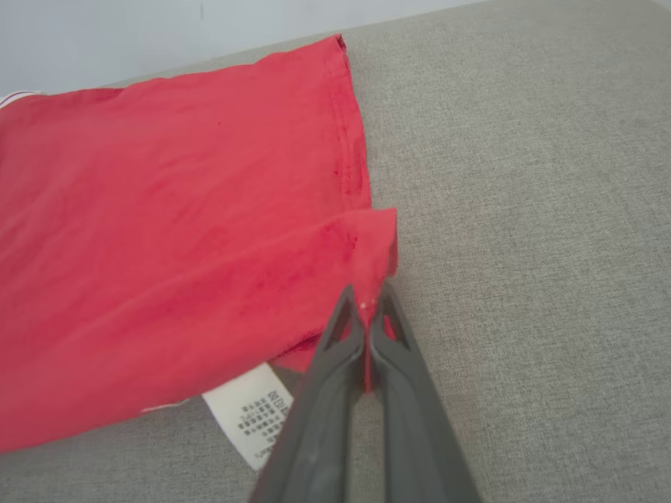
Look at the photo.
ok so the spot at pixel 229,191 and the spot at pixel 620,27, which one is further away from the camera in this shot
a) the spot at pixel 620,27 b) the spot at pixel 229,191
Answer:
a)
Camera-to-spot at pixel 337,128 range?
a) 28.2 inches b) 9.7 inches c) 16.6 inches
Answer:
b)
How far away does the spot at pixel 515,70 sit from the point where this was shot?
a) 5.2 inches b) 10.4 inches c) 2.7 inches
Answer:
b)
